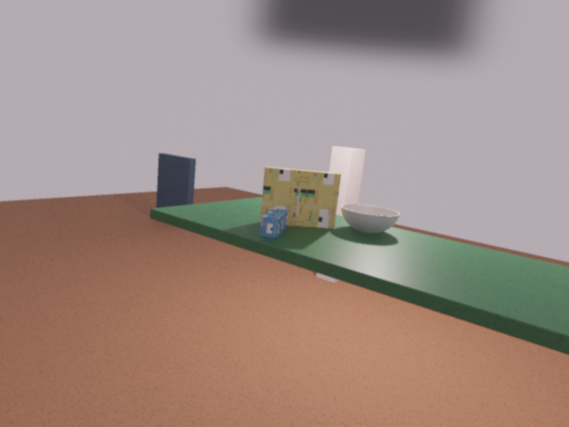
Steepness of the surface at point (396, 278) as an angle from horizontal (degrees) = 1
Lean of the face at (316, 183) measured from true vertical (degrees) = 0
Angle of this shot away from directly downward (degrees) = 79
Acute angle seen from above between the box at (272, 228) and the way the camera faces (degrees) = 10
